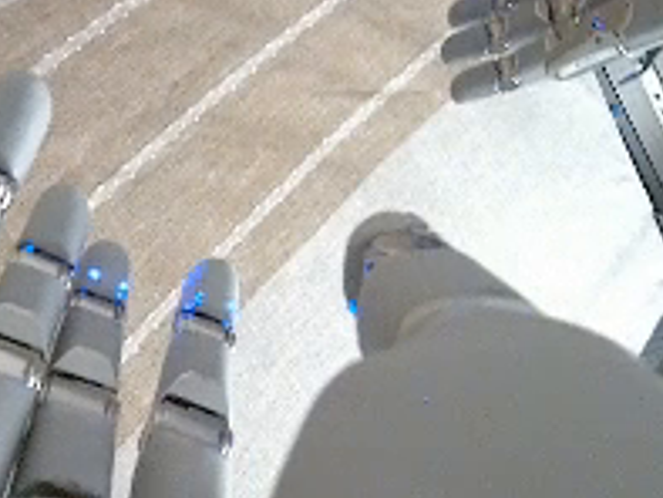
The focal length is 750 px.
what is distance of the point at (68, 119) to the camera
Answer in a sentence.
The distance between the lens and the point at (68, 119) is 618 mm.

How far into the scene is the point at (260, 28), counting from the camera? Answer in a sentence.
The point at (260, 28) sits 773 mm from the camera.

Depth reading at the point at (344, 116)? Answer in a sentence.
The point at (344, 116) has a depth from the camera of 830 mm.

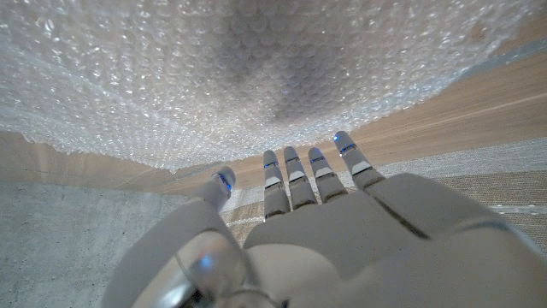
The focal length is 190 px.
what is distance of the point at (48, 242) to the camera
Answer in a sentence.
The distance between the lens and the point at (48, 242) is 672 mm.

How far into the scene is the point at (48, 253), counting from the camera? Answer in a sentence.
The point at (48, 253) sits 667 mm from the camera.

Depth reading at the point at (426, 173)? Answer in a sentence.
The point at (426, 173) has a depth from the camera of 372 mm.

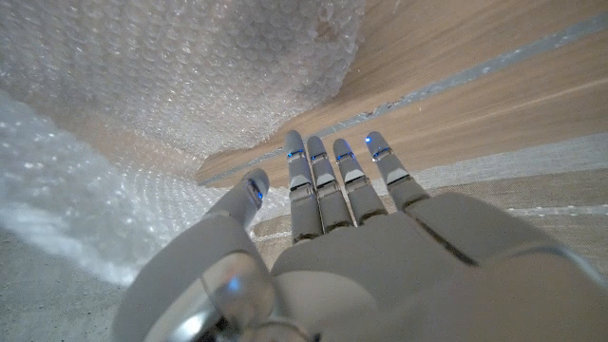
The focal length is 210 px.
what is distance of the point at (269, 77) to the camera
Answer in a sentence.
The distance between the lens and the point at (269, 77) is 182 mm.

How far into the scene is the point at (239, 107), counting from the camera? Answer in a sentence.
The point at (239, 107) sits 221 mm from the camera.

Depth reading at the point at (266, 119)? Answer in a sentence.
The point at (266, 119) has a depth from the camera of 243 mm.

